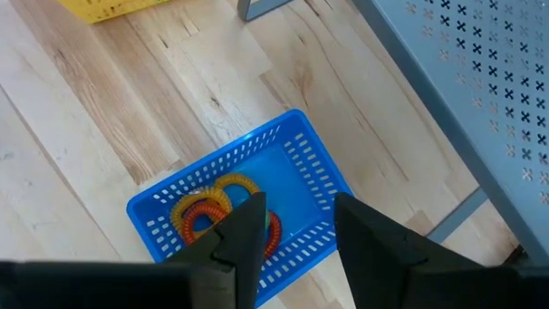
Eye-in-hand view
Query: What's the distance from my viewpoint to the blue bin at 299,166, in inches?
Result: 11.1 in
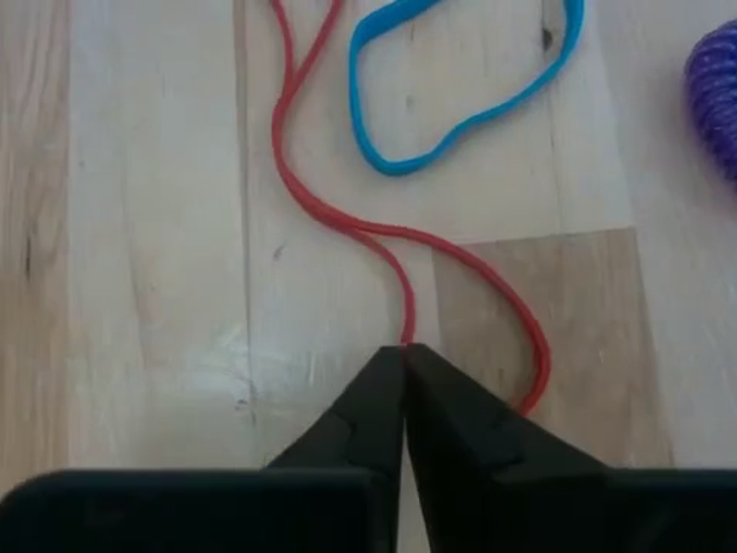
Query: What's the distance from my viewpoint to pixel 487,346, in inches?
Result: 4.1 in
